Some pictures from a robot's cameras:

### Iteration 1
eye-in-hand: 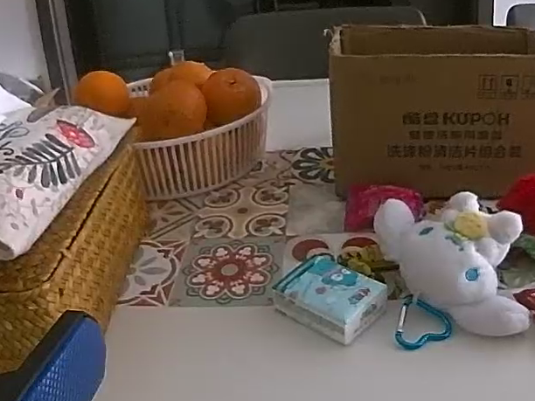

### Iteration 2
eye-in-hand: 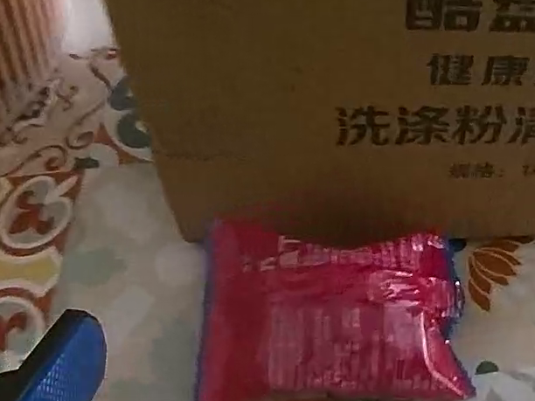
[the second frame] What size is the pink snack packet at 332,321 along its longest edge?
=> Approximately 74mm.
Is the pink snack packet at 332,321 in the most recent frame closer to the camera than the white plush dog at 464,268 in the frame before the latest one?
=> Yes.
